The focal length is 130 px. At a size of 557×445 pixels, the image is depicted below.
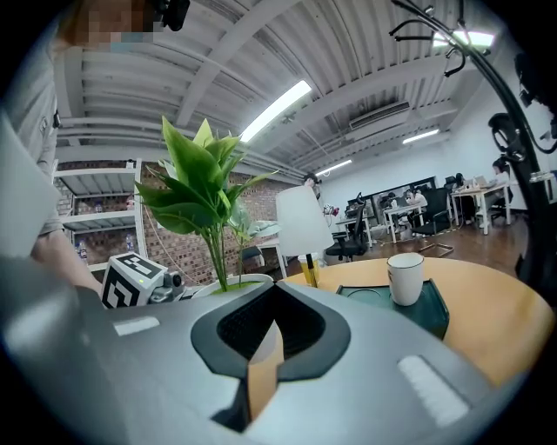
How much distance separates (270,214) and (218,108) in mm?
2392

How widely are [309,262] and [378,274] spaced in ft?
1.072

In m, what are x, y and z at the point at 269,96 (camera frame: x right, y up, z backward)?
(-0.070, 1.850, -1.610)

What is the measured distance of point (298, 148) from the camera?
128.28 inches

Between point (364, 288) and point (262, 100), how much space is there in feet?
8.087

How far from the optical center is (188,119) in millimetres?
1350

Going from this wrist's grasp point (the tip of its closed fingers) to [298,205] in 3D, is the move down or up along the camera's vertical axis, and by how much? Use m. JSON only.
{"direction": "up", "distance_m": 0.083}

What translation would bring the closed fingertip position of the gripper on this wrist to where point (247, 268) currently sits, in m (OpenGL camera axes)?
(-0.485, -0.890, -2.249)

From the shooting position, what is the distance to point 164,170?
162.6 centimetres

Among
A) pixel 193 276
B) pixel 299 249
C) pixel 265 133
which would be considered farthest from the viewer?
pixel 265 133

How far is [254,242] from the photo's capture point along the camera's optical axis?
8.703 feet

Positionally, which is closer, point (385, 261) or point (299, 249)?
point (299, 249)

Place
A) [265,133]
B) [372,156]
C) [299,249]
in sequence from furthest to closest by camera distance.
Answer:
[372,156] > [265,133] > [299,249]

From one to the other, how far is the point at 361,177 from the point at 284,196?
5.218 meters

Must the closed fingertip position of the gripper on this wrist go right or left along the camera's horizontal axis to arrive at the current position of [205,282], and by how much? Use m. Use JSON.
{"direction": "left", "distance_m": 1.018}

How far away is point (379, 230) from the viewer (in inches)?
152.03

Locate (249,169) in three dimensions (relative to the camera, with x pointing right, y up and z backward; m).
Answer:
(-0.576, 1.118, -2.973)

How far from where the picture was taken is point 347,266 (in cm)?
60.1

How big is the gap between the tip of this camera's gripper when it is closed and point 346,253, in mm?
1859

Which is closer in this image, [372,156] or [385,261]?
[385,261]

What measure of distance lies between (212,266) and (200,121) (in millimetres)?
2371

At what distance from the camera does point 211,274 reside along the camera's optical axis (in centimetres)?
184.9

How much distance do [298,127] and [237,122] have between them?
109.9cm

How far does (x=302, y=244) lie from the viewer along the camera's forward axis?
30.8 cm

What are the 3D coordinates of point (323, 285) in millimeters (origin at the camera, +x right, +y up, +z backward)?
(203, -281, -493)

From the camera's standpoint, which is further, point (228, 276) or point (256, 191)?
point (256, 191)

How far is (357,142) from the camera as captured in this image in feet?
9.153
